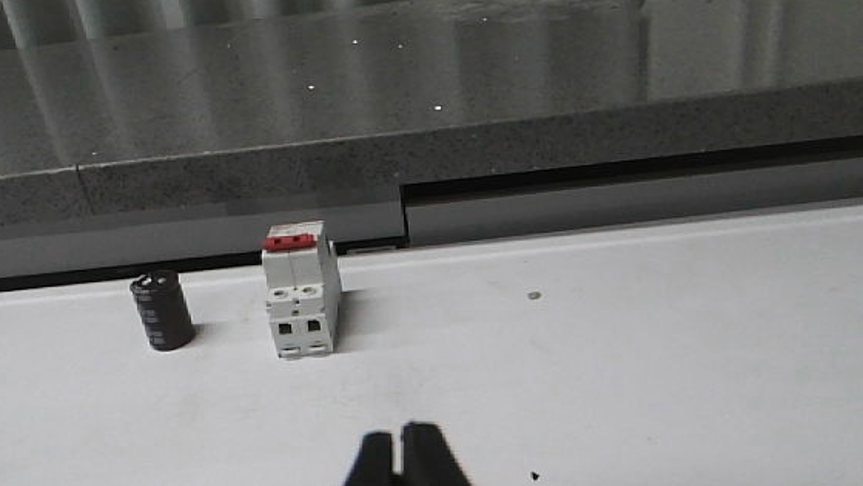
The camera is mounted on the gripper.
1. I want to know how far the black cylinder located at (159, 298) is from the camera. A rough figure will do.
0.48 m
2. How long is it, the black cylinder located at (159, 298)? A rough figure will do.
0.05 m
